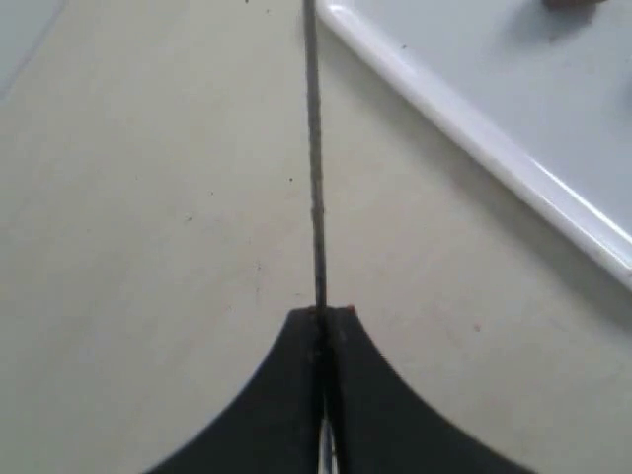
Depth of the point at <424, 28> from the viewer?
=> 25.9 cm
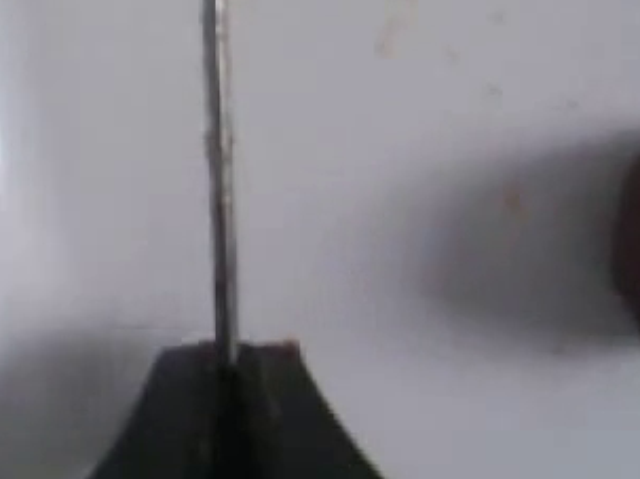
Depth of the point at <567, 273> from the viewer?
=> 13.0 cm
